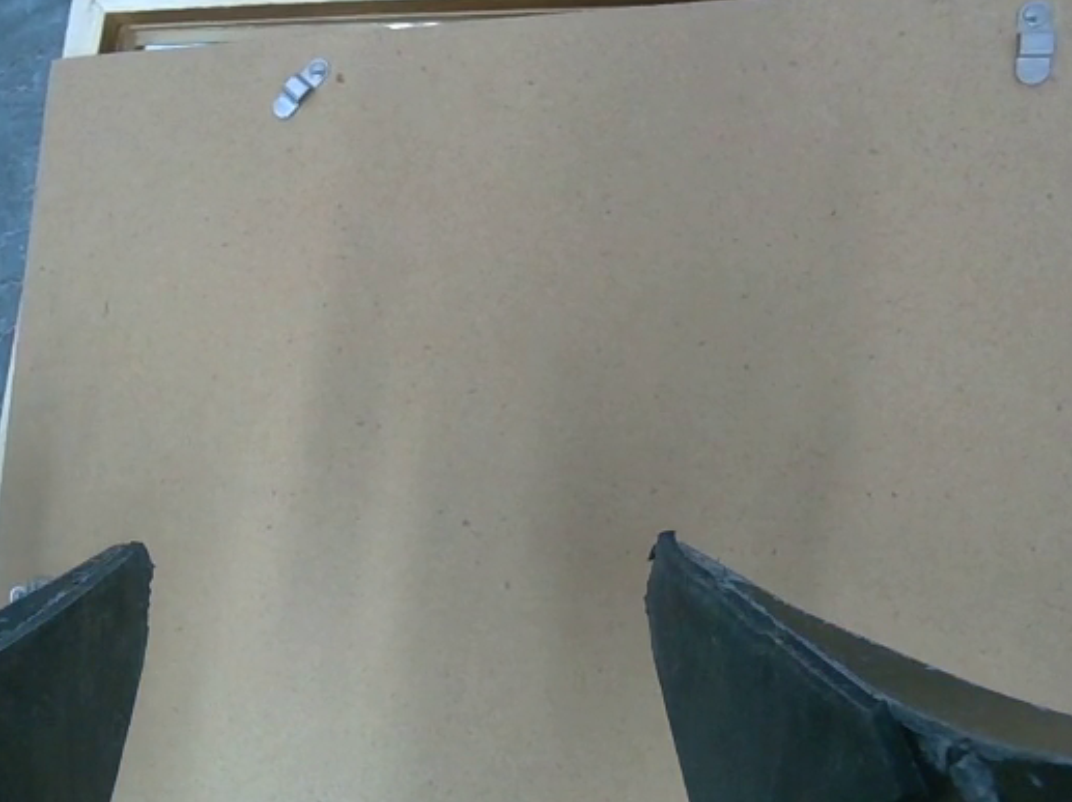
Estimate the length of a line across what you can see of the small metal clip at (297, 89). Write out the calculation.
Actual size ≈ 2.3 cm
Edge pixels: (275, 113), (324, 60)
Size in pixels = √((324 - 275)² + (113 - 60)²) = 72 px
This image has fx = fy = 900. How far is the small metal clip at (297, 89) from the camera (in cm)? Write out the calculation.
Depth = focal length × actual size / size in pixels = 900 × 2.3 / 72 = 28.8 cm
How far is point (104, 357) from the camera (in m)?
0.293
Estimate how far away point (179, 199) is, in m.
0.292
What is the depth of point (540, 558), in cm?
24.8
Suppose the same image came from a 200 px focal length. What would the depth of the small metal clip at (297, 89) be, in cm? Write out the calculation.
Depth = focal length × actual size / size in pixels = 200 × 2.3 / 72 = 6.4 cm
